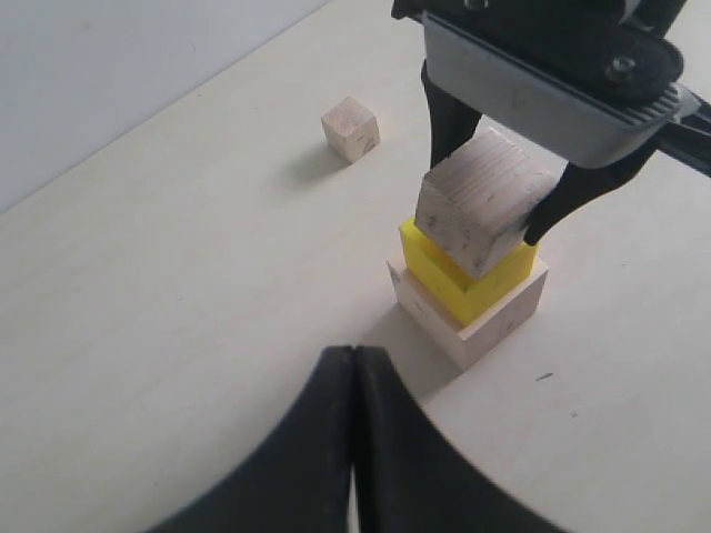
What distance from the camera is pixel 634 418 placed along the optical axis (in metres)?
0.39

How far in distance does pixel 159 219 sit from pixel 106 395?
0.18 meters

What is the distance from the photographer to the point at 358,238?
0.50 meters

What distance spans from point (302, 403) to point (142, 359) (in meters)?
0.43

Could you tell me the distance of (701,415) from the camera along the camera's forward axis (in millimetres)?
383

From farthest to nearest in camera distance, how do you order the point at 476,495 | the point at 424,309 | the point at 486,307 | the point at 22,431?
the point at 22,431, the point at 424,309, the point at 486,307, the point at 476,495

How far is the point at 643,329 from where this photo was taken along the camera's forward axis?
418 mm

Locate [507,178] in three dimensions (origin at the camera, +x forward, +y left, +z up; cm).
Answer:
(26.7, -7.5, 3.1)

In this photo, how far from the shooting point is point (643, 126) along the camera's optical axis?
164 mm

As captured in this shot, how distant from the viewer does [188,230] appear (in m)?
0.54

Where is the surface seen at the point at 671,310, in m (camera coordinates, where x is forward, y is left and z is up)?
(0.422, -0.243, -0.052)

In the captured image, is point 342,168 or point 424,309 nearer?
point 424,309

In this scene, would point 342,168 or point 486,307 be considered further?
point 342,168

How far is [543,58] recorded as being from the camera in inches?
6.87

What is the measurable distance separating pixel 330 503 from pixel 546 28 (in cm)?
16.3

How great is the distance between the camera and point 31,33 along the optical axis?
49.6 cm

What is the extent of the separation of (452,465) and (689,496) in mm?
380

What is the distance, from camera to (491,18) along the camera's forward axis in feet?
0.61

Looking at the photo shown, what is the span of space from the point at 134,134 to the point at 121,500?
38.0 centimetres

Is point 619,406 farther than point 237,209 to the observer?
No

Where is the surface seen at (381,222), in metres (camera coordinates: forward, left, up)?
(0.505, -0.026, 0.018)

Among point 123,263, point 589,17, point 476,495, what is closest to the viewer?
point 476,495

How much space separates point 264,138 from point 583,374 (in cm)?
37.9
